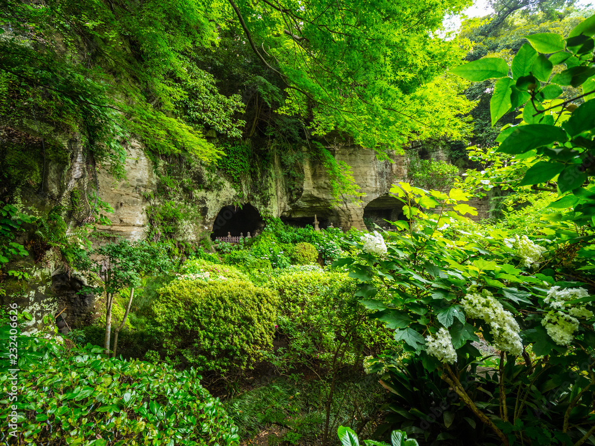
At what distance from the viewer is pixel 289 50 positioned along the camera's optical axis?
5.09 meters

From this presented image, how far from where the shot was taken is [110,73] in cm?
465

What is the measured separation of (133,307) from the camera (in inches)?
164

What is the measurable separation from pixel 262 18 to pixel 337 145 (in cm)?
814

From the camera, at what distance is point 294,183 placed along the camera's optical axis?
1028 cm

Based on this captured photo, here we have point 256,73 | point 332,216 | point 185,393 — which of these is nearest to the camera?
point 185,393

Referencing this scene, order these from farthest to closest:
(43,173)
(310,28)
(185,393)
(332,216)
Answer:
(332,216), (43,173), (310,28), (185,393)

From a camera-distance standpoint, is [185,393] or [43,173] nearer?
[185,393]

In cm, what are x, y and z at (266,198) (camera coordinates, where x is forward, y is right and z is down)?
(923, -116, -90)

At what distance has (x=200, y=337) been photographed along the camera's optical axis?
309cm

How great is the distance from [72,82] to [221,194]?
522cm

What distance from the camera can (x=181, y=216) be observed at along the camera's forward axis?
21.7ft

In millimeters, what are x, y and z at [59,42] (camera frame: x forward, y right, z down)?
(3666, -3522, -2669)

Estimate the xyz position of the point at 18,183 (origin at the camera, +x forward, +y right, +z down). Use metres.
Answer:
(3.17, -3.56, -0.51)

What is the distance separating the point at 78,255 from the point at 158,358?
1.83 m

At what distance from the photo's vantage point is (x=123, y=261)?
3178mm

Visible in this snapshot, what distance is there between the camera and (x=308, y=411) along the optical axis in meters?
2.80

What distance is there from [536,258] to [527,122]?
1087 mm

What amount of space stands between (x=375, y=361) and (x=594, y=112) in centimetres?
257

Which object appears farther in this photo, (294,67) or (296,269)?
(296,269)

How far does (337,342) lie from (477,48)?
16.8m

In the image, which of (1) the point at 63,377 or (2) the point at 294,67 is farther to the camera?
(2) the point at 294,67

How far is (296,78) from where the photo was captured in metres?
4.41
